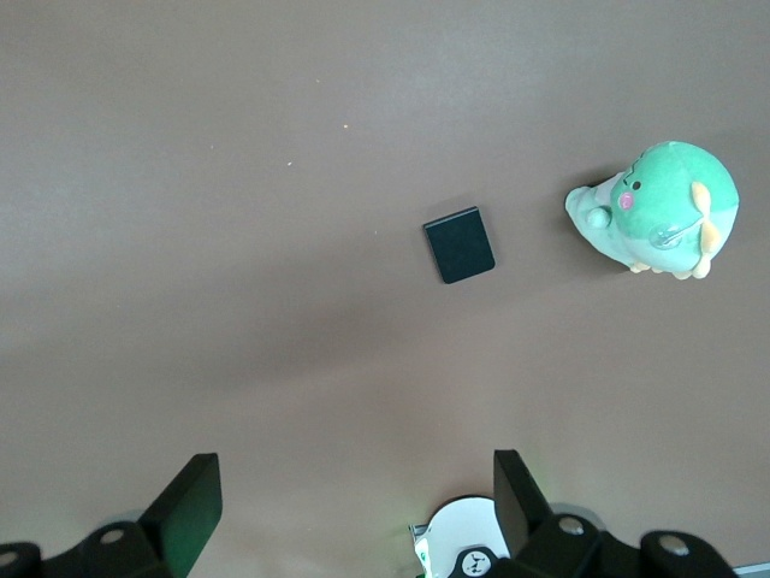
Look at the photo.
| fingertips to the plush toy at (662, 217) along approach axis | 0.267 meters |
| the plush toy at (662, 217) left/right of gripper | right |
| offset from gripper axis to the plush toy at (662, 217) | right by 0.263 meters / up by 0.096 meters |
